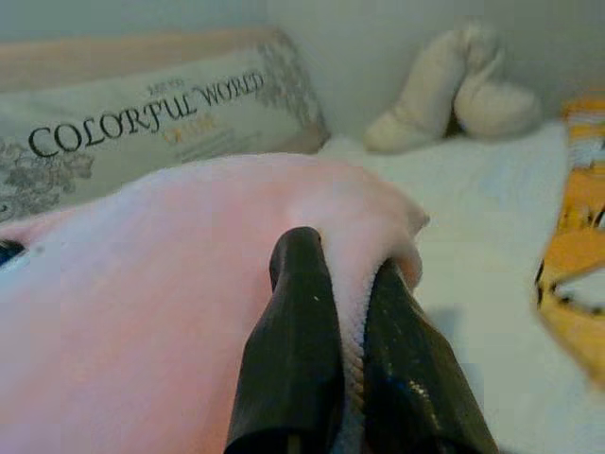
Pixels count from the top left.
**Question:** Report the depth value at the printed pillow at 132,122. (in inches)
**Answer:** The printed pillow at 132,122 sits about 35.7 inches away.

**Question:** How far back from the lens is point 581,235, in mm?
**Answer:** Around 520 millimeters.

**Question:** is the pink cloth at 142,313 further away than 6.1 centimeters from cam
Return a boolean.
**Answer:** true

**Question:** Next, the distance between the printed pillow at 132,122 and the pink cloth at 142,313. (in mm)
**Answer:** About 919 millimeters.

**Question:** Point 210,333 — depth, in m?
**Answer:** Approximately 0.090 meters.

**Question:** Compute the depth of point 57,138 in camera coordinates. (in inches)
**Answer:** The depth is 31.0 inches.

